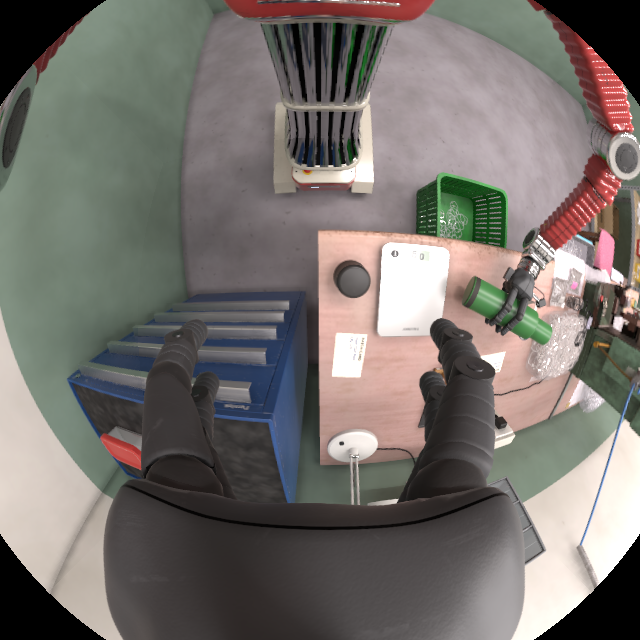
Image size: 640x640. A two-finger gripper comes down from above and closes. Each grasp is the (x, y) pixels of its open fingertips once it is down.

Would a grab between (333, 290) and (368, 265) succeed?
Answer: Yes

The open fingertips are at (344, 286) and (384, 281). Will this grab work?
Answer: No

